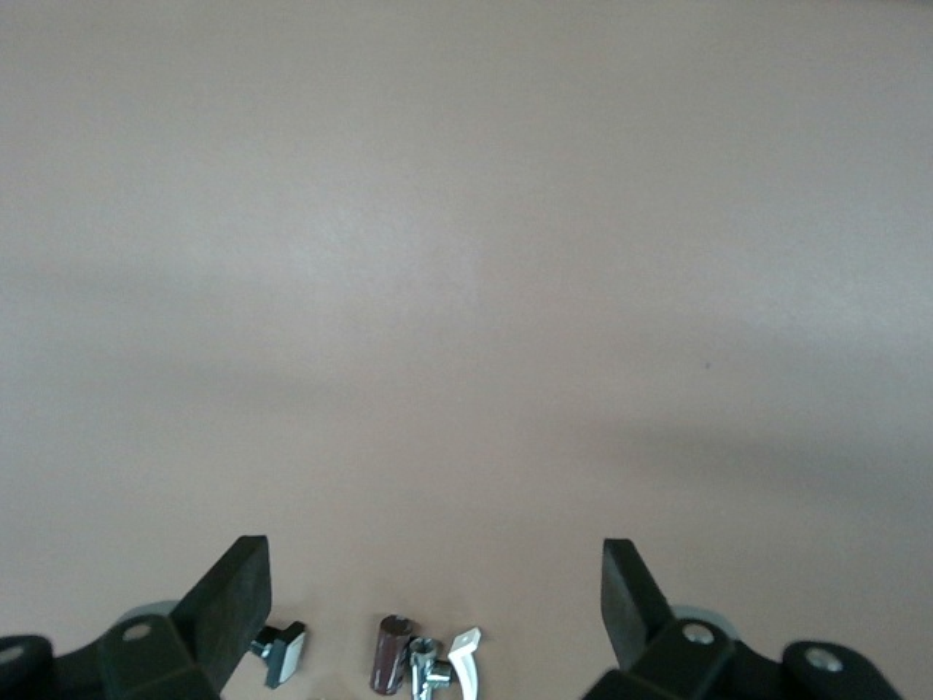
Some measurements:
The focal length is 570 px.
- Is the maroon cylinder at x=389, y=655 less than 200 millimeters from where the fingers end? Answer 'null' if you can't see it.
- no
